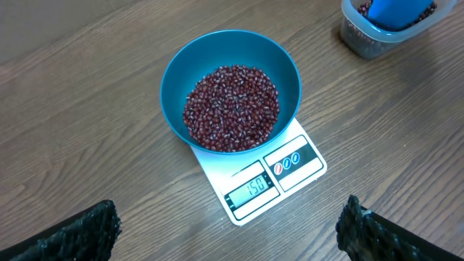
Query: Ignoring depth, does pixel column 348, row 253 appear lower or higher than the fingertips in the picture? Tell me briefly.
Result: In the picture, pixel column 348, row 253 appears lower than the fingertips.
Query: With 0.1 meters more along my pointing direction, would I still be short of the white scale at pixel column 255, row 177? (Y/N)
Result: Y
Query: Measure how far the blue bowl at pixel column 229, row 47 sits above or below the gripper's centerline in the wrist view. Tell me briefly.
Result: Nudge it 0.033 meters up.
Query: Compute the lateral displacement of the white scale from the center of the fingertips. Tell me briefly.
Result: Close to 0.031 meters to the right.
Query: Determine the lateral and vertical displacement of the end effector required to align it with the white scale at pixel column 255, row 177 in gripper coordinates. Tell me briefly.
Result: Move 0.031 meters to the right and 0.127 meters down.
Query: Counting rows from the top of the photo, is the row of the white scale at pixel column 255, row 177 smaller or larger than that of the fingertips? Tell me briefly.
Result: The row number is smaller for the white scale at pixel column 255, row 177.
